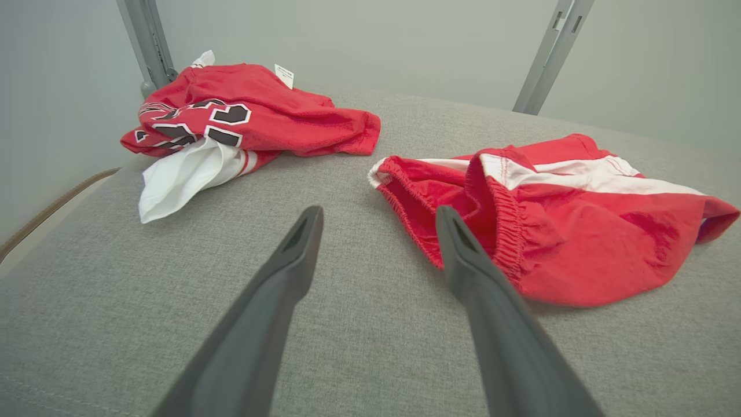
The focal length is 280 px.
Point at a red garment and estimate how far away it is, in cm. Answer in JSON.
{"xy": [230, 103], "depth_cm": 26.8}
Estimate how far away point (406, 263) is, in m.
0.218
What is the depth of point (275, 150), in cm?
28.7
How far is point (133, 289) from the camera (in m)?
0.188
